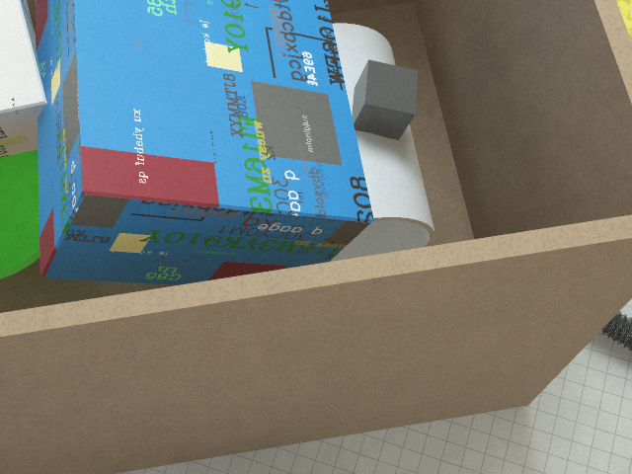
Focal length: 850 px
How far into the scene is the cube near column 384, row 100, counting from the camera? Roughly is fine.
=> 39 centimetres
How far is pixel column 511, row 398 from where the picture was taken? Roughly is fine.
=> 40 centimetres
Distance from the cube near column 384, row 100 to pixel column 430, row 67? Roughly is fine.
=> 13 centimetres
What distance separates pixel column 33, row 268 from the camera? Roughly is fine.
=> 46 centimetres
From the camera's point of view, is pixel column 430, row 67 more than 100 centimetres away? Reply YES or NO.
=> NO
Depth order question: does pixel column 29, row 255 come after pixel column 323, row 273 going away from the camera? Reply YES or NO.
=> YES
